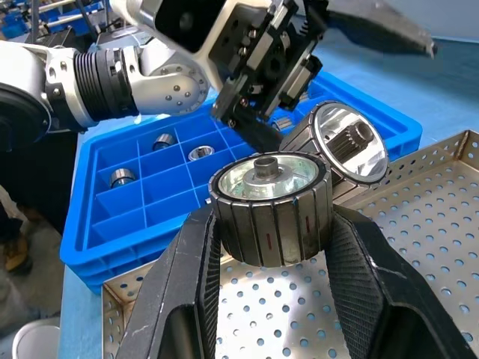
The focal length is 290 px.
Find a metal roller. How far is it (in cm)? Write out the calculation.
Location: (269, 206)
Endpoints: (216, 216), (331, 203)
Apparent span = √((331 - 216)² + (216 - 203)²) = 116 px
True span ≈ 3.3 cm
Distance = focal length × true span / apparent span = 290 × 3.3 / 116 = 8.2 cm
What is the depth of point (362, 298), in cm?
6.5
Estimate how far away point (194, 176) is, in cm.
35.0
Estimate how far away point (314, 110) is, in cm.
11.9
